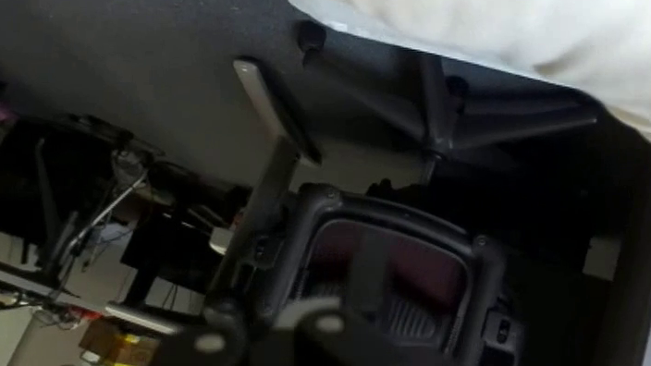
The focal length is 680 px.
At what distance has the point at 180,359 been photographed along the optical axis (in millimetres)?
107

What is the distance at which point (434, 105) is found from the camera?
4.457 feet

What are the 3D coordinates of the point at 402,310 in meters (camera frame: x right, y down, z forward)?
(0.142, 0.233, 1.231)

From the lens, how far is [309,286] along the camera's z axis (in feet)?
4.343

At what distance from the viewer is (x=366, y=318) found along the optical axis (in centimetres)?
12.5

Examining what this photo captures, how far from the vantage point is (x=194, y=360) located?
4.18 inches

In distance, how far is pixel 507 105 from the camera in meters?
1.341

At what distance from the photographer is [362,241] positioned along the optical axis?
4.244 ft

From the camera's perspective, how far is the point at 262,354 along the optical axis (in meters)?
0.117

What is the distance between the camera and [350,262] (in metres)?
1.290
